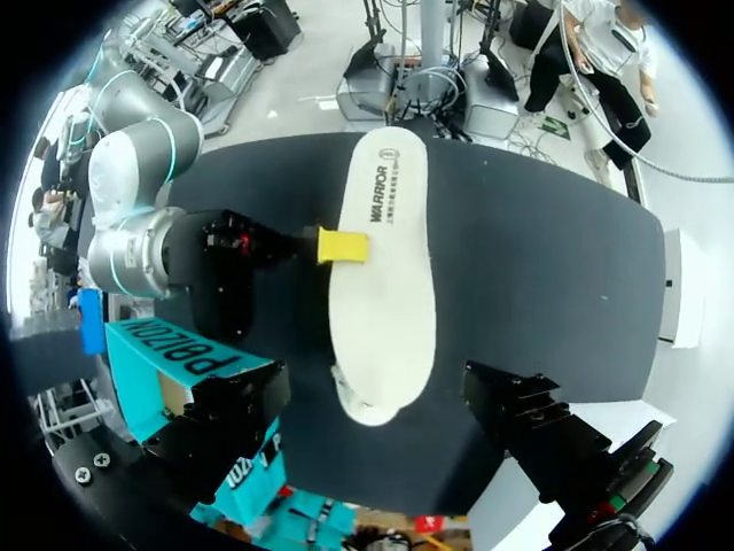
Q: Which of the spot at (x=184, y=356) and the whole insole at (x=384, y=264) is at the front, depth-wise?
A: Between the whole insole at (x=384, y=264) and the spot at (x=184, y=356), the nearer to the camera turns out to be the whole insole at (x=384, y=264).
Q: Based on this photo, what's the distance between the whole insole at (x=384, y=264) and the spot at (x=211, y=369)?
A: Measured in 3D, the distance from the whole insole at (x=384, y=264) to the spot at (x=211, y=369) is 27.8 cm.
Q: Determine whether the spot at (x=306, y=83) is positioned at a distance of less than 260 cm from the camera. (yes/no)
A: yes
